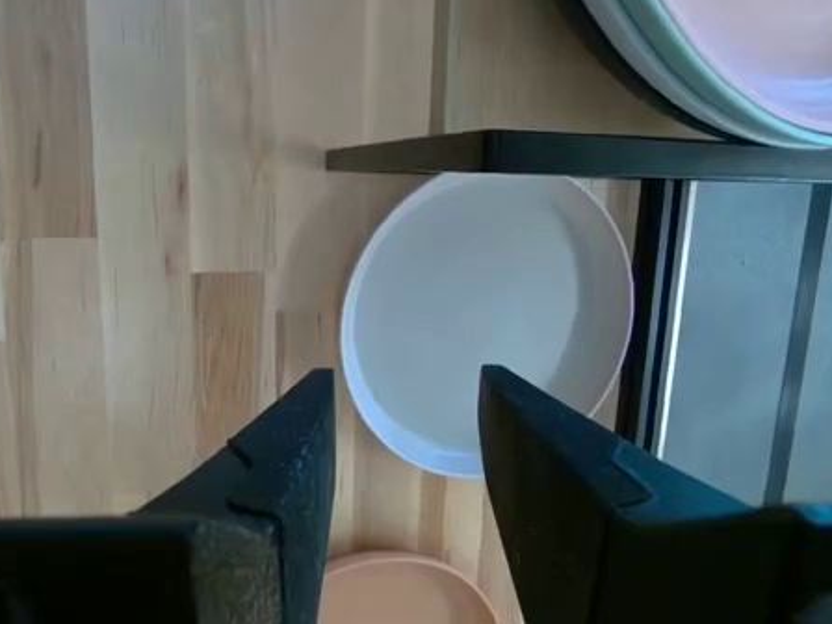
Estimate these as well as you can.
Input: left shift needed to align gripper with the pink plate at column 808, row 26? Return a boolean.
Output: false
Input: Tell me the gap between the fingertips and the white plate at column 489, row 283. Answer in a sentence.
Output: The white plate at column 489, row 283 lies roughly 0.264 m from the fingertips.
Input: fingertips to the pink plate at column 808, row 26, forward component along the tool axis only? Answer in a sentence.
Output: Measured along the approach axis, the fingertips are short of the pink plate at column 808, row 26 by 0.089 m.
